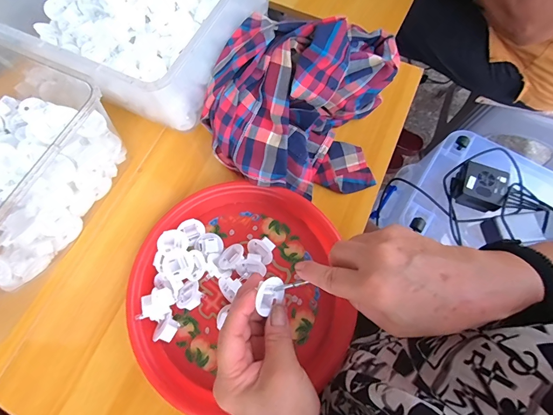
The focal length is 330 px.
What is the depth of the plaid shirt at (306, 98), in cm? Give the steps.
Opposite edges: (203, 103), (381, 103)
Real span ≈ 21.0 cm
Span in the image = 381 - 203 = 178 px
Distance from the camera = focal length · real span / span in the image = 330 · 21.0 / 178 = 38.9 cm
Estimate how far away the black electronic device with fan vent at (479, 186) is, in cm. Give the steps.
Opposite edges: (451, 178), (505, 195)
Real span ≈ 11.1 cm
Span in the image = √((505 - 451)² + (195 - 178)²) = 57 px
Distance from the camera = focal length · real span / span in the image = 330 · 11.1 / 57 = 64.3 cm
